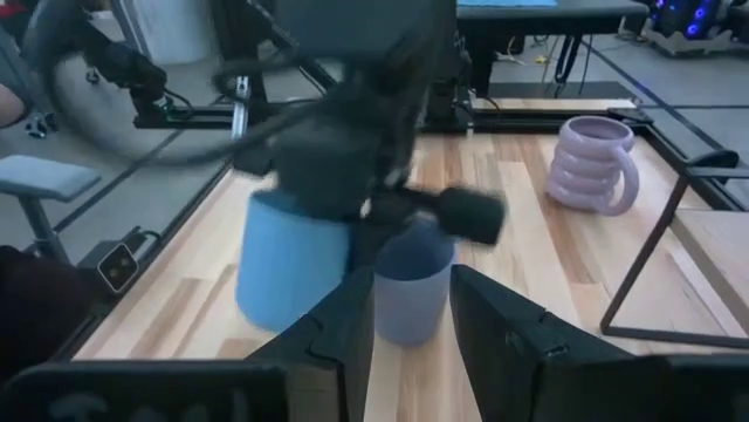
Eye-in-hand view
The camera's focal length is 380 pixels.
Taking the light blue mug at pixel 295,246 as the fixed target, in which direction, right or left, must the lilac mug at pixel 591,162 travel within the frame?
left
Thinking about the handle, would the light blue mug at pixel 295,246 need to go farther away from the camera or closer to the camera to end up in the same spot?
farther
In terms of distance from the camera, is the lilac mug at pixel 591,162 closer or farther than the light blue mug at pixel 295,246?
farther
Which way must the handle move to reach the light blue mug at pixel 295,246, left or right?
left
